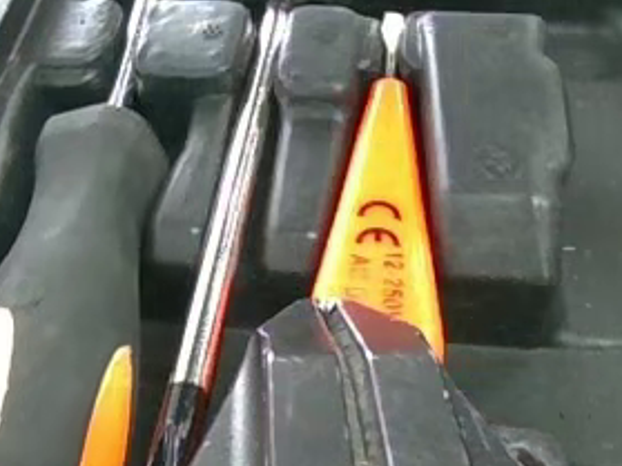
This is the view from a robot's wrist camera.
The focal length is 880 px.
Operator: distance camera the spot at column 23, row 228
[inches] No need to be exact. Say it as you would aloud.
Robot: four inches
Operator: distance camera the spot at column 509, row 137
[inches] No need to be exact. Say it as you would aloud.
Robot: five inches
Operator: distance camera the spot at column 442, row 34
[inches] No need to be exact. Say it as you would aloud.
Robot: five inches
Operator: distance camera the spot at column 455, row 295
[inches] No need to be exact. Say it as you would aloud.
Robot: five inches
Operator: distance camera the spot at column 250, row 404
[inches] No need to be exact. Say it as you would aloud.
Robot: three inches
Operator: distance camera the spot at column 12, row 186
[inches] No need to be exact. Say it as you would aloud.
Robot: five inches
